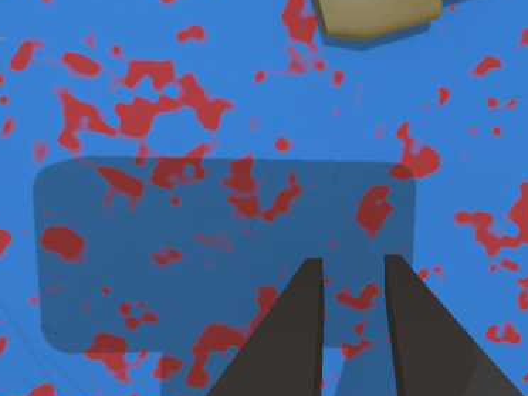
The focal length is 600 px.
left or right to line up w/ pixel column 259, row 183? left
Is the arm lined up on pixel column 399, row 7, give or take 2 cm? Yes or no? no
